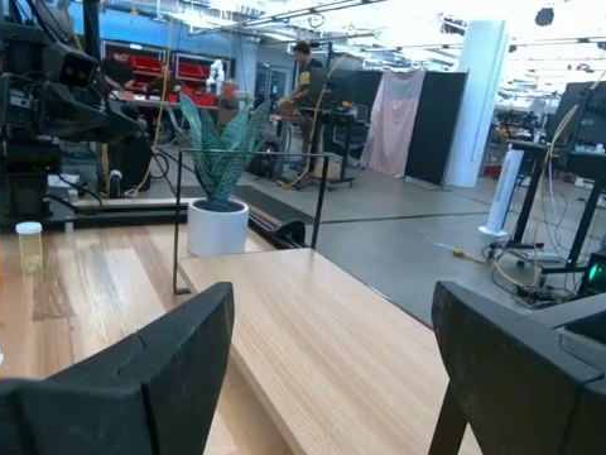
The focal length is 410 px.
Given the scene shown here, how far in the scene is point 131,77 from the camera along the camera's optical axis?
4239 mm

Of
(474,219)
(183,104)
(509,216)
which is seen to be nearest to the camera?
(183,104)

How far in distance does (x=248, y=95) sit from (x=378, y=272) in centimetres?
276.9

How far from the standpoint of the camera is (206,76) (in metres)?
4.492

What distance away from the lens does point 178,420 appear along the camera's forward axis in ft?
0.227

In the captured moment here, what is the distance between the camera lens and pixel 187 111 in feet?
1.982

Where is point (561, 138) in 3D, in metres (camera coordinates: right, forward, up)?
(1.697, 2.700, 0.585)

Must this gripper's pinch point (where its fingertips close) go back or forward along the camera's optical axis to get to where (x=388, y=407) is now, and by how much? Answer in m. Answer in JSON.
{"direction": "forward", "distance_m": 0.196}

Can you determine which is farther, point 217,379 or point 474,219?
point 474,219

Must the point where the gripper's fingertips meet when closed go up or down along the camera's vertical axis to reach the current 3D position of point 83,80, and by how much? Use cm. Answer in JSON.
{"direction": "up", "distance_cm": 21.5}

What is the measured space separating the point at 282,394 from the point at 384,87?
535.1 centimetres

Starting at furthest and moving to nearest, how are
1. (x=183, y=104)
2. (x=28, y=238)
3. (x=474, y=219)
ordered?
(x=474, y=219) > (x=183, y=104) > (x=28, y=238)

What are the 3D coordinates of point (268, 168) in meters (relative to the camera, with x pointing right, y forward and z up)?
(-0.460, 5.404, 0.772)

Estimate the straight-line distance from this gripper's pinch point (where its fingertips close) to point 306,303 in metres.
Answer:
0.340

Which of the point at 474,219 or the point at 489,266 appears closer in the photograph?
the point at 489,266

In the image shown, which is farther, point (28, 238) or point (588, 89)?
point (588, 89)

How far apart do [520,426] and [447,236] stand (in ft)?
12.862

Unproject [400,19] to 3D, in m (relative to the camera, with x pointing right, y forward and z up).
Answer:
(1.177, 4.936, 2.501)

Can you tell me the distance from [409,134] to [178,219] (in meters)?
4.906

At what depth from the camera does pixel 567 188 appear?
12.509 feet

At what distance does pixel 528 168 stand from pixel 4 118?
3759 millimetres

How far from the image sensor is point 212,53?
15.096ft

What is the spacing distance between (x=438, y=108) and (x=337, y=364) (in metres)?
5.230

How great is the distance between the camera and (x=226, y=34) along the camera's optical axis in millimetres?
4611

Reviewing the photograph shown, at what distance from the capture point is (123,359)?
0.208 ft

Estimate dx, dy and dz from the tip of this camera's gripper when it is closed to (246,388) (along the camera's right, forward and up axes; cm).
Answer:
(-5.9, 25.7, -12.6)

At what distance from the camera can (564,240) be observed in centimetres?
355.2
